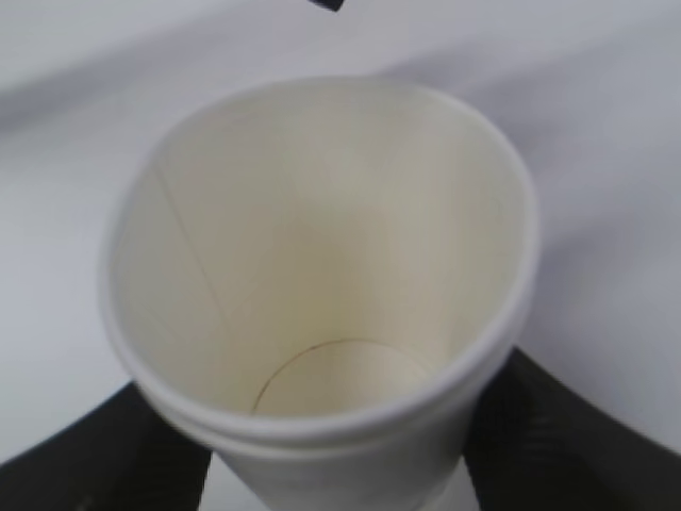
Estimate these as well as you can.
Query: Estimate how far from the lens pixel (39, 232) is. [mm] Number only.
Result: 275
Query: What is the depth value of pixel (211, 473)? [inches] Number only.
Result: 6.7
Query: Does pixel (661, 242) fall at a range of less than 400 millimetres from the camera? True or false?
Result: true
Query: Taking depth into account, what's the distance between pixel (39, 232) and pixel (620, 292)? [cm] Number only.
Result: 27.3
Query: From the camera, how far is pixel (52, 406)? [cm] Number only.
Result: 20.1
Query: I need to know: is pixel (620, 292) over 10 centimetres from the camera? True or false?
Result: true
